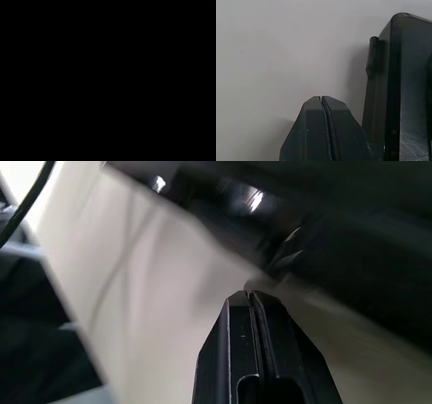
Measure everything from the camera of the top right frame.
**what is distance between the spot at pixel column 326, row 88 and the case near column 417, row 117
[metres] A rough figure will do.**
About 0.05 metres.

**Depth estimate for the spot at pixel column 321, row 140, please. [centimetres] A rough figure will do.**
Close to 6 centimetres.

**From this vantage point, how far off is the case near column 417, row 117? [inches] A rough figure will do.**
Depth: 4 inches.

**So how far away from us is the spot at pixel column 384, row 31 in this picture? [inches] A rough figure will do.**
About 5 inches from the camera.

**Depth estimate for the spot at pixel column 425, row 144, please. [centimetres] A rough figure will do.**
Estimated at 9 centimetres.

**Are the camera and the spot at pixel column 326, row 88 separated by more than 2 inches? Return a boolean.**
True

